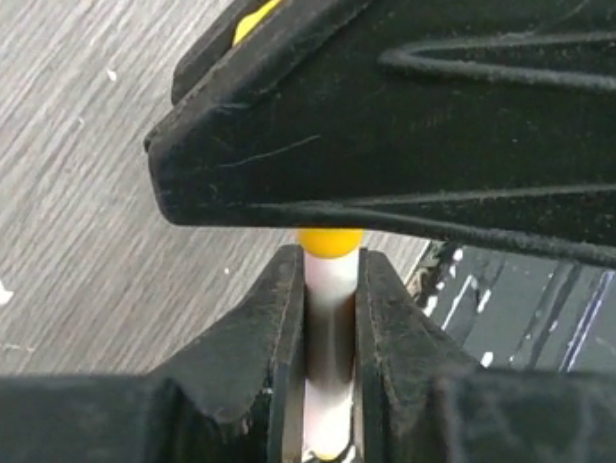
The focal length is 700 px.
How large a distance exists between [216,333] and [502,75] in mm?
52

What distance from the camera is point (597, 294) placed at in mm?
273

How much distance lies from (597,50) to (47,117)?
20.1 cm

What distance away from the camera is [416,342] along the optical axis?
9.4cm

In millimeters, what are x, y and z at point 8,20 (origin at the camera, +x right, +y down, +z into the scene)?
(-101, -71, 233)

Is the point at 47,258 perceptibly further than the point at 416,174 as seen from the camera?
Yes

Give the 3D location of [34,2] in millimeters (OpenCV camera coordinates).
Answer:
(-93, -78, 236)

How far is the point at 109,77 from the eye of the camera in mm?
240

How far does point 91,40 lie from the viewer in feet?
0.785

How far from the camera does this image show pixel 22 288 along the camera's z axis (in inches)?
8.96

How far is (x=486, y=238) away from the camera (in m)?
0.086

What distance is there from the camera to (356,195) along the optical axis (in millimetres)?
88

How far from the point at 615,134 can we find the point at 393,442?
4.7 cm

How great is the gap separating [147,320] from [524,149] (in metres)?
0.177

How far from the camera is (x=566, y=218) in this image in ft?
0.278

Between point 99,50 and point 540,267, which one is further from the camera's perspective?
point 540,267

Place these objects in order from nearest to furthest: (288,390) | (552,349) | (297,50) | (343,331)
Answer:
(297,50)
(288,390)
(343,331)
(552,349)

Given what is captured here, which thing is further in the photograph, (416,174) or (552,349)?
(552,349)

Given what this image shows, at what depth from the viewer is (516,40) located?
0.072 metres

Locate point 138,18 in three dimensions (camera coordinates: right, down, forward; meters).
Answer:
(-0.060, -0.075, 0.244)

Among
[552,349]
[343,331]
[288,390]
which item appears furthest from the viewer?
[552,349]

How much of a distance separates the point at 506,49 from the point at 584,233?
2.6cm

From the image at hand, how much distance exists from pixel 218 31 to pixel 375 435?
5.7 centimetres
